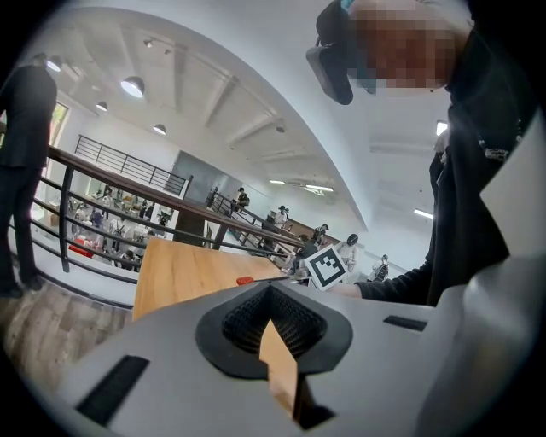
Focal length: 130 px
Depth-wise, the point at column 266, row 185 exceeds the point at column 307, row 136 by 5.32 m.
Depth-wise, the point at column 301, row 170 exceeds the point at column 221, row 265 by 3.70 m.
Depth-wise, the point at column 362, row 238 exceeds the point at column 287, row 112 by 2.63 m.
